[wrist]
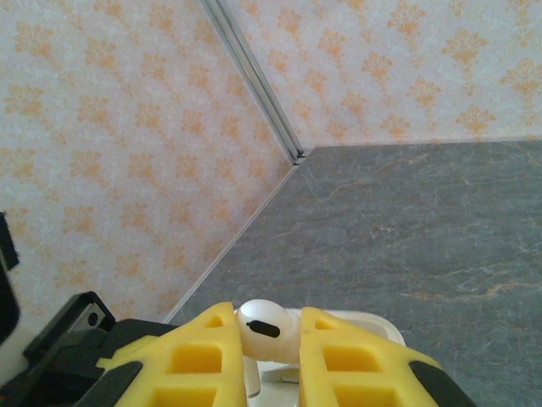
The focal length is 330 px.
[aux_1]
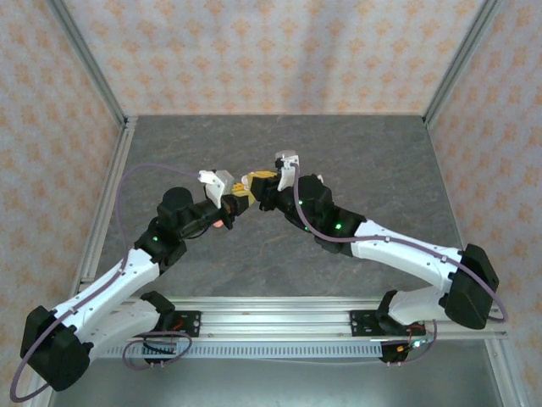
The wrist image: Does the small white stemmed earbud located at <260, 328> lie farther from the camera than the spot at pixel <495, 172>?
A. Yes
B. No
B
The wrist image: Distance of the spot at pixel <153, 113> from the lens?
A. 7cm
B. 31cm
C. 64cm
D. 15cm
C
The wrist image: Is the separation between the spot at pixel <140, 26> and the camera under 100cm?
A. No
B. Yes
B
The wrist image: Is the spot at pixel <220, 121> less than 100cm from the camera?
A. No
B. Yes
B
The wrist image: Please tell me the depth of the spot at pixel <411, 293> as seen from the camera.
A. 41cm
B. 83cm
A
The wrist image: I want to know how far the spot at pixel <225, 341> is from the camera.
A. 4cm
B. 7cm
B
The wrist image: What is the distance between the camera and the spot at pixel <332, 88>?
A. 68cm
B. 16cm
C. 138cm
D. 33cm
A
